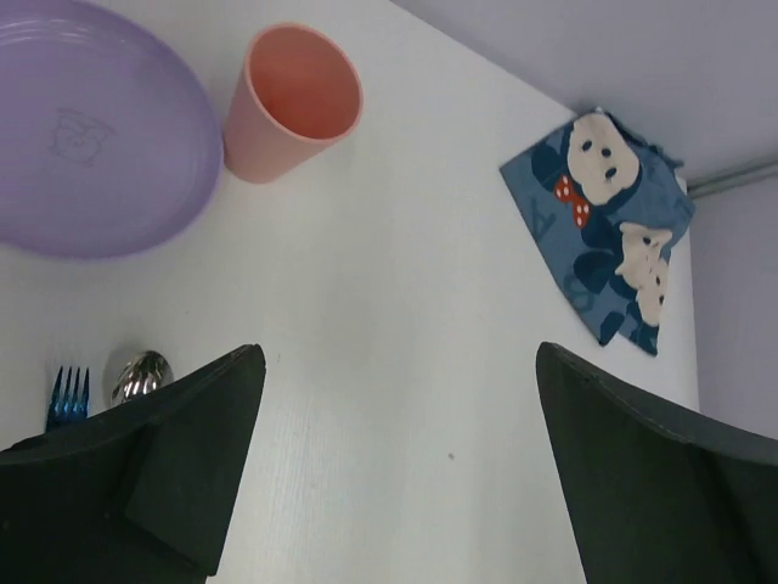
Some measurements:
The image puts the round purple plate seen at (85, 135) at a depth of 357 mm.
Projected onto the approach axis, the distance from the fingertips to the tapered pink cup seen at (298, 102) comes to 279 mm.
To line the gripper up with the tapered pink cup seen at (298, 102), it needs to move 82 mm to the left.
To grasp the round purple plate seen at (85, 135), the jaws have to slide left.
